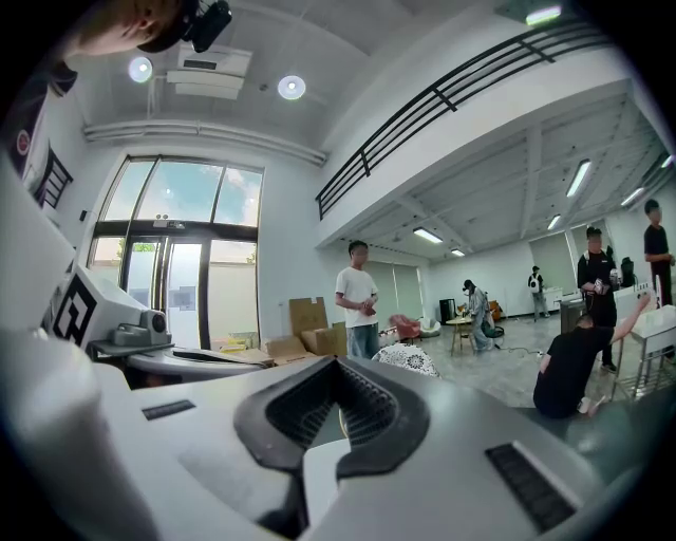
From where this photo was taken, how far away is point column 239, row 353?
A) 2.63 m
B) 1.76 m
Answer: B) 1.76 m
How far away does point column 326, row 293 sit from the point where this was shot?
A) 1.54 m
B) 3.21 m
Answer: B) 3.21 m
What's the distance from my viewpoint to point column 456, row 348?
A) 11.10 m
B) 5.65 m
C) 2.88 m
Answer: C) 2.88 m
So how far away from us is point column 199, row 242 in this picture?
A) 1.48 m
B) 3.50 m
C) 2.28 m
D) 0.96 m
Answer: C) 2.28 m
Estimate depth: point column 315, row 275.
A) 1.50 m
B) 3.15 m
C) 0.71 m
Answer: B) 3.15 m
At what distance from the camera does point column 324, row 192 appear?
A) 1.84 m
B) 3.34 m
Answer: B) 3.34 m
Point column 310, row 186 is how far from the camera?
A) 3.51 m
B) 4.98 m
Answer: A) 3.51 m
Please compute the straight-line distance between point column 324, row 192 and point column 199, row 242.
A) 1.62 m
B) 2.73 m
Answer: B) 2.73 m
